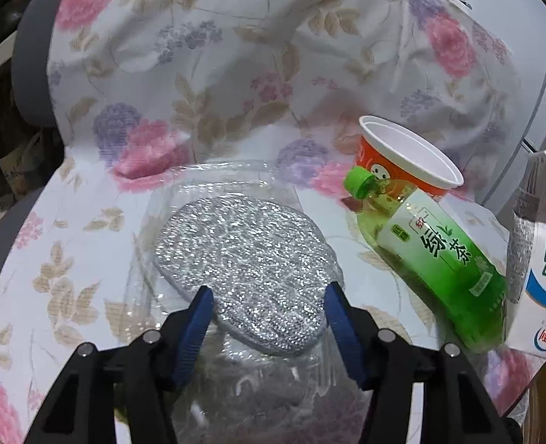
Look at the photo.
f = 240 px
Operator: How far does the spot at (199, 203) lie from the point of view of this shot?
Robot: Maybe 0.182 m.
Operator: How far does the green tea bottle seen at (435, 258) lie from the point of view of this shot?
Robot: Maybe 0.151 m.
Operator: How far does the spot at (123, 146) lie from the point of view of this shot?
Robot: Maybe 0.251 m.
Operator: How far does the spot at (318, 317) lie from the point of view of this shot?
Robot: Maybe 0.118 m.
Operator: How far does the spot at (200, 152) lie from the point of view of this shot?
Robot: Maybe 0.268 m.
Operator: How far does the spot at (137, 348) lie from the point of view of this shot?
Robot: Maybe 0.063 m.
